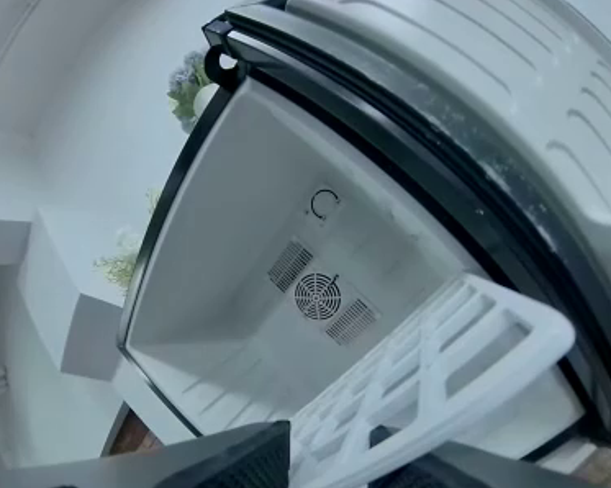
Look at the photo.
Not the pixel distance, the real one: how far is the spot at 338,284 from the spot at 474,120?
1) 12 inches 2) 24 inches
1)
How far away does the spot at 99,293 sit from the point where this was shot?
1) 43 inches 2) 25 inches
2)
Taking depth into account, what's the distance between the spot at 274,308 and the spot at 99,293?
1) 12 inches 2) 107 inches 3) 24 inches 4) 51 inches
3)
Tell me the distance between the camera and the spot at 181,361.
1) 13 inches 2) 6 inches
1)
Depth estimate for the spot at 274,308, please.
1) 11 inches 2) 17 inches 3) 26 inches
2)
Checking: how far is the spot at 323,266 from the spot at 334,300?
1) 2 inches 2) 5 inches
1)
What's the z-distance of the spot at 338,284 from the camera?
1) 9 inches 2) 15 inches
2)
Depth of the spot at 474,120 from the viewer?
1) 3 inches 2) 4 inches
2)
